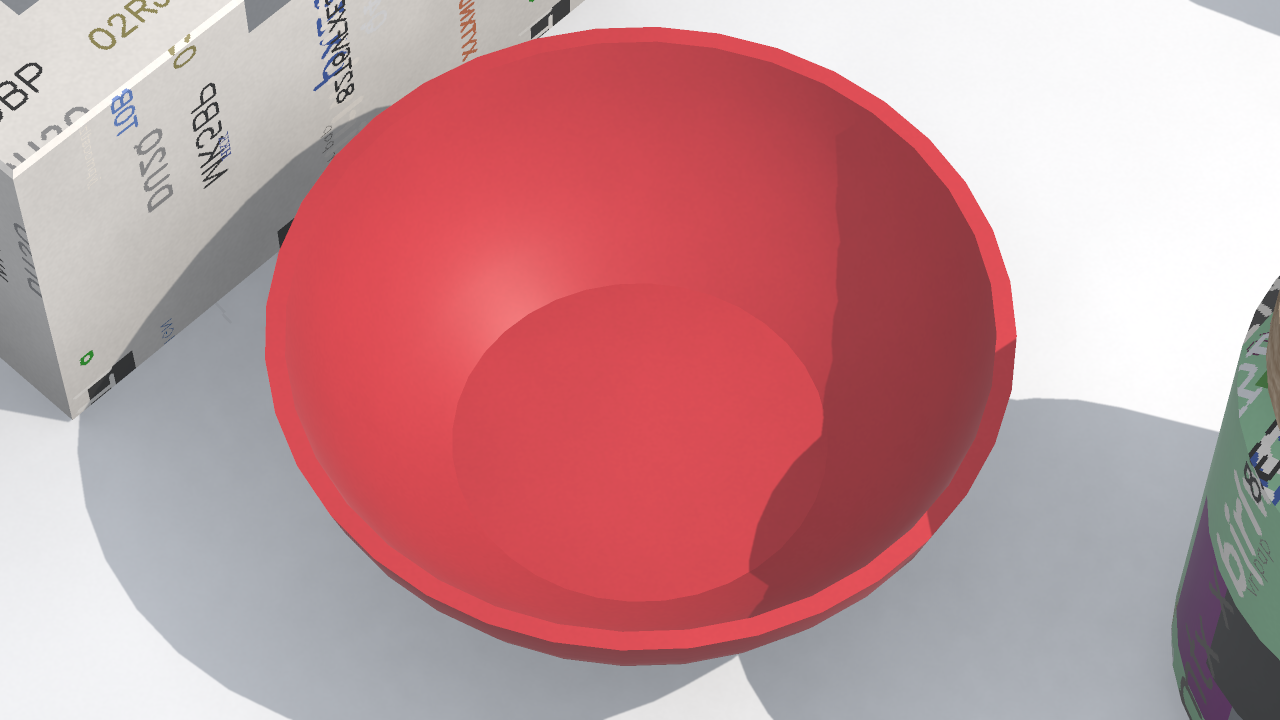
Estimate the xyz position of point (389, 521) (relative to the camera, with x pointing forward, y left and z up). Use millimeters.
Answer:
(525, 38, -24)

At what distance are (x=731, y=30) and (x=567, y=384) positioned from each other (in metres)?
0.080

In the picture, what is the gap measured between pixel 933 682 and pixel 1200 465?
0.193 feet

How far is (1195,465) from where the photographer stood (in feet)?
1.812

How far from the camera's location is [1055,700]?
1.736 ft

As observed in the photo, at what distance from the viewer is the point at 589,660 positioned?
0.503m

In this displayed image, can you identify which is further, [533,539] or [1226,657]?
[533,539]

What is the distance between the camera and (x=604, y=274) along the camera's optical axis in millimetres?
566

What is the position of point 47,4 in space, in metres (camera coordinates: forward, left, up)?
(0.519, 0.088, 0.053)

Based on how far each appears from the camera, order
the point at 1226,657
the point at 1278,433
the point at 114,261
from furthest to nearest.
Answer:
the point at 114,261, the point at 1226,657, the point at 1278,433

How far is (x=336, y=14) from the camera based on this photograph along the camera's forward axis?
543 mm

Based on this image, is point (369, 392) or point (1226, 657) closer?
point (1226, 657)

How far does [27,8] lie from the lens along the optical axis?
0.518 meters

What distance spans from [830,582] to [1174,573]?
5.8cm

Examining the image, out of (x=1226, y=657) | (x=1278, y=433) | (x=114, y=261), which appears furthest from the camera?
(x=114, y=261)

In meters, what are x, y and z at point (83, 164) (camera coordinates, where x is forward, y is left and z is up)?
(0.513, 0.082, 0.029)

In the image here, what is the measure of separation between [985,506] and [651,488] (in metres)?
0.053

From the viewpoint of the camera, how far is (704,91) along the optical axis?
1.827ft

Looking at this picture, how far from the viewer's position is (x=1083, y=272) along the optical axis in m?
0.573

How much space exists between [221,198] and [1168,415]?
0.154m

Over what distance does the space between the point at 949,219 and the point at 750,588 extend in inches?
2.54

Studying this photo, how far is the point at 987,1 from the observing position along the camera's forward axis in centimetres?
60.4
